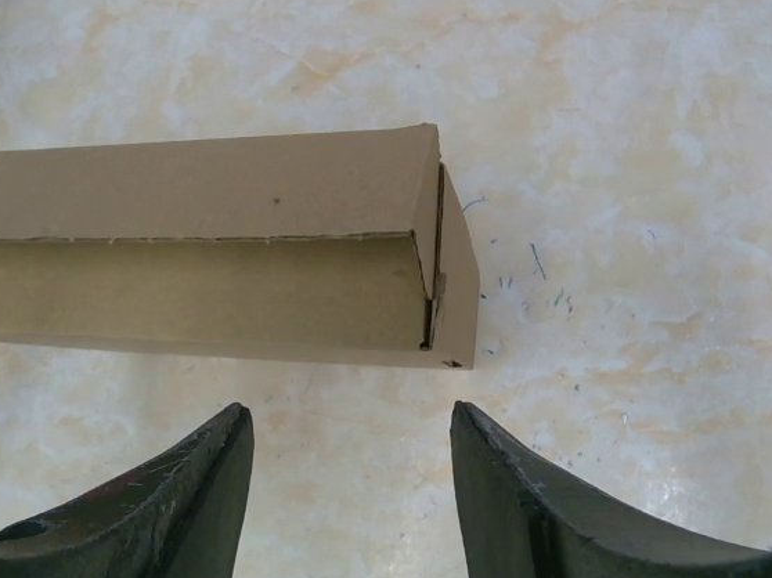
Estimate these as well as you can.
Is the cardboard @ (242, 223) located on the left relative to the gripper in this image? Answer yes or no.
Yes.
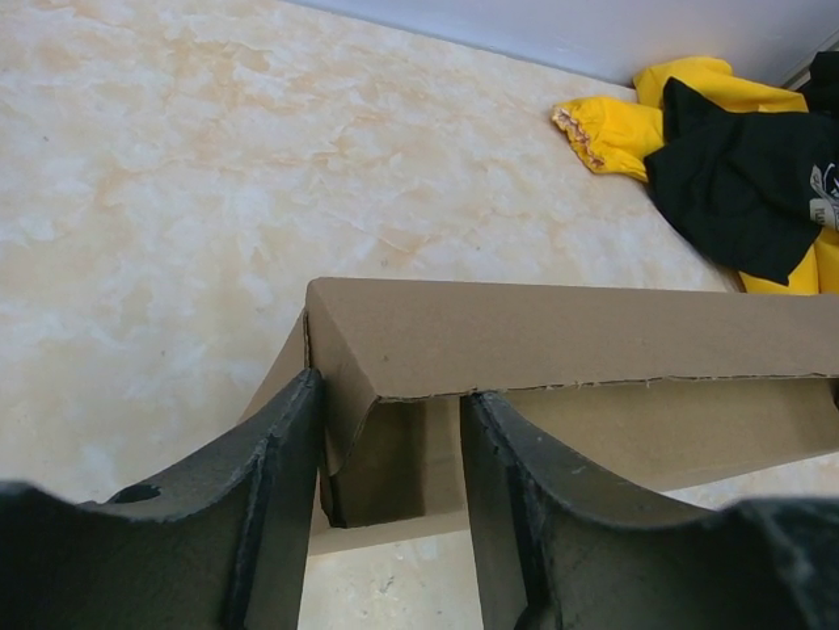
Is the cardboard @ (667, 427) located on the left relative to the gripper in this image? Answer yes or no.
No.
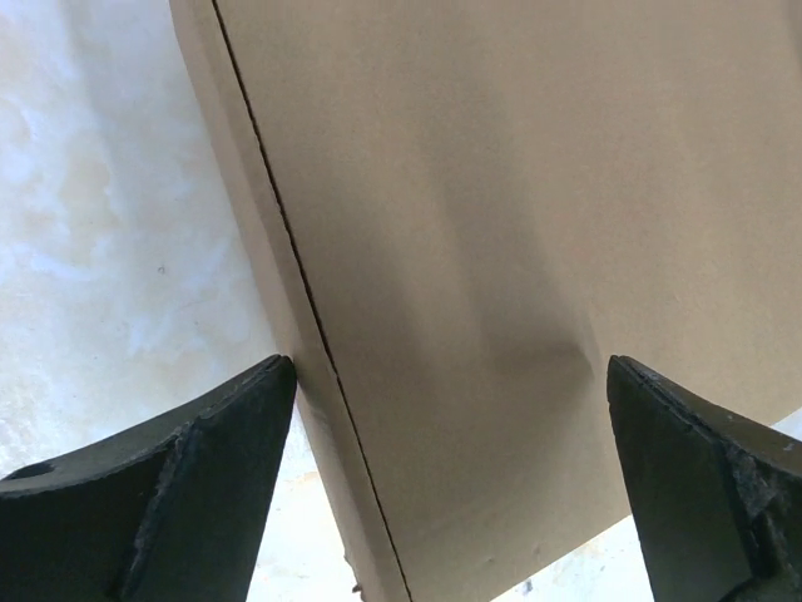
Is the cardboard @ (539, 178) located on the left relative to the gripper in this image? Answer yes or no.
No.
